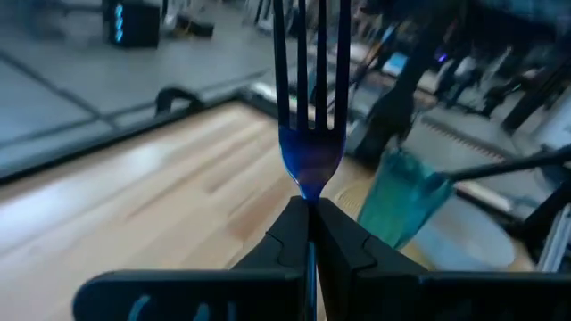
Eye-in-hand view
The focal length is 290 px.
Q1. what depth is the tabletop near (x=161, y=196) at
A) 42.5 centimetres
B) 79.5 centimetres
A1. A

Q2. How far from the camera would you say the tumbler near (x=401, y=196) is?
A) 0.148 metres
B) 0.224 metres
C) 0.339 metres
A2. C

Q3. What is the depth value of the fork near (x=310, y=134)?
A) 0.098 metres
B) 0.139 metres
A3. A

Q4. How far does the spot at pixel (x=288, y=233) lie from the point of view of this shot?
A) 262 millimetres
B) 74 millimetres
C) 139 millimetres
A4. B

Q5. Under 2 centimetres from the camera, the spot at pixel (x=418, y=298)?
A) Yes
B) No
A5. B

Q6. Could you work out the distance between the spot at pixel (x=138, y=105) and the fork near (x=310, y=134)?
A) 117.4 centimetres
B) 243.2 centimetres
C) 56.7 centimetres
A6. B

